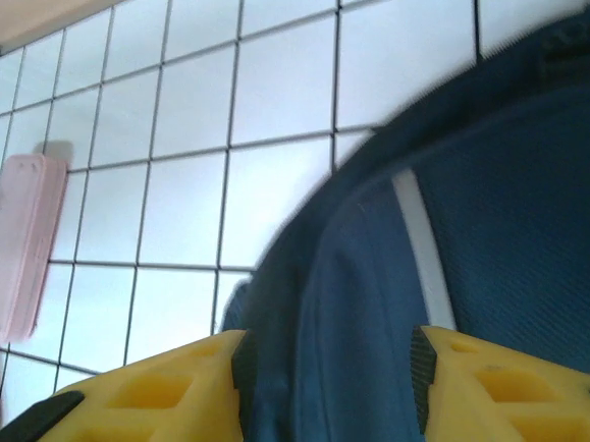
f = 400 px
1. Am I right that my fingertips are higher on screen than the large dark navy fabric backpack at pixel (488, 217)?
no
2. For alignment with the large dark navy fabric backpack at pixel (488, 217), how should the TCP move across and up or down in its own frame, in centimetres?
right by 8.7 / down by 3.2
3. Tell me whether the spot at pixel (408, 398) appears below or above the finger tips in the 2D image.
below
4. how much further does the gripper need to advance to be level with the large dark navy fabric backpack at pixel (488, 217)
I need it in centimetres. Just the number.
12.3
